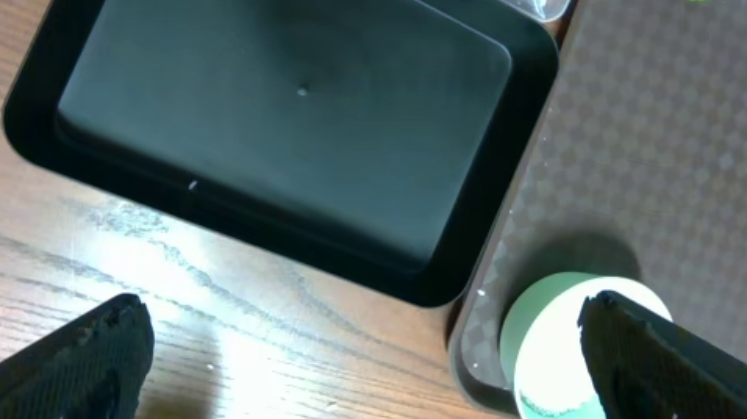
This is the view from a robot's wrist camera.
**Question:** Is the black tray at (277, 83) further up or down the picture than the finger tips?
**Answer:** up

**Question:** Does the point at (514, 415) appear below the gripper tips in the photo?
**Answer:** yes

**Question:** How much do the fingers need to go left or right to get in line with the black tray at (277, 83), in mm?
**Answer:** 53 millimeters left

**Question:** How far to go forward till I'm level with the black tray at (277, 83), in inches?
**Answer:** around 9.0 inches

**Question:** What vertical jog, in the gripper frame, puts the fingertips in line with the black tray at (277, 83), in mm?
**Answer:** 35 millimeters down

